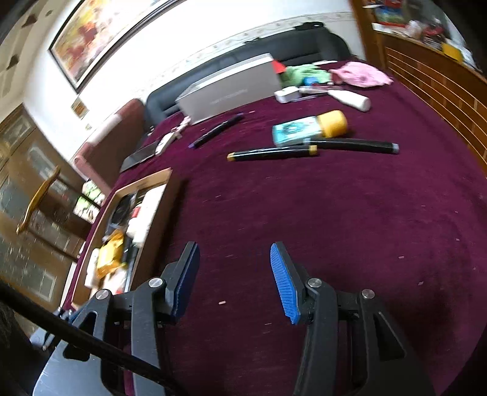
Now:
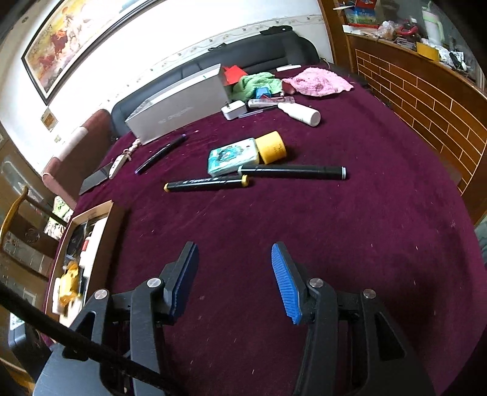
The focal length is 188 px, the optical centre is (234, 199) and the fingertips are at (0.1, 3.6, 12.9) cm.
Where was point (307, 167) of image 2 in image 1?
[367, 142]
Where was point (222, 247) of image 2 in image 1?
[298, 207]
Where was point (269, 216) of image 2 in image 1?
[338, 181]
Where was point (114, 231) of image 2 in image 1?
[170, 200]
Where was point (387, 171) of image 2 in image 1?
[429, 151]
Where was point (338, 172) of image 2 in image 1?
[391, 147]
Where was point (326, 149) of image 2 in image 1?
[377, 129]
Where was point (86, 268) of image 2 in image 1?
[138, 234]
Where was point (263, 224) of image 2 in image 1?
[334, 188]
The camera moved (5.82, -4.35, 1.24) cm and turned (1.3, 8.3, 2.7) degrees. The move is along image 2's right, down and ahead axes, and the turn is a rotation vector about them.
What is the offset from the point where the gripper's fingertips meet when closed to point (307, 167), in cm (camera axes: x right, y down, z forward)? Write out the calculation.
Same point in image 1: (367, 142)
Lens distortion: too large to triangulate
Estimated depth ≈ 21.7 cm
Right of the camera ≈ 9.1 cm
Down from the camera ≈ -3.9 cm
Offset = (right, down, depth) - fingertips = (9.1, -3.9, 21.7) - (0.1, 3.6, 12.9) = (9.0, -7.5, 8.8) cm
Between the fingers? no
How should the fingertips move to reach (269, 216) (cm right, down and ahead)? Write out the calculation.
Same point in image 1: (338, 181)
Lens distortion: too large to triangulate
Estimated depth ≈ 21.1 cm
Right of the camera = (x - centre x) * depth / focal length = (269 - 234) * 21.1 / 188 = 3.9 cm
Down from the camera = (y - centre y) * depth / focal length = (216 - 199) * 21.1 / 188 = 1.9 cm
Offset = (right, down, depth) - fingertips = (3.9, 1.9, 21.1) - (0.1, 3.6, 12.9) = (3.8, -1.7, 8.2) cm
Between the fingers? no
